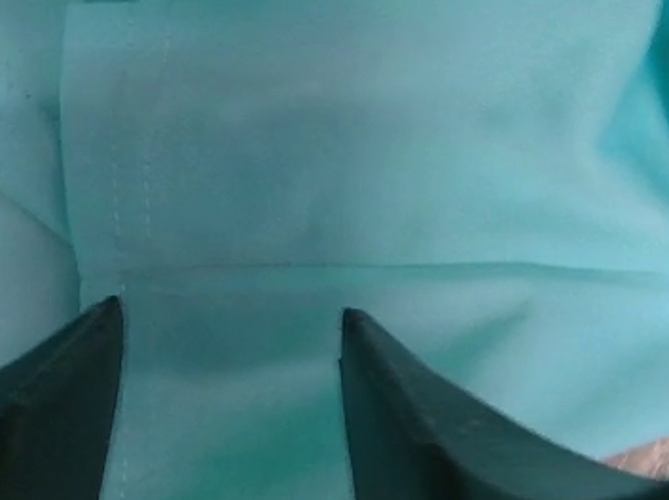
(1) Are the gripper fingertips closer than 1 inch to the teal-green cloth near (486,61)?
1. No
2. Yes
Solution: 1
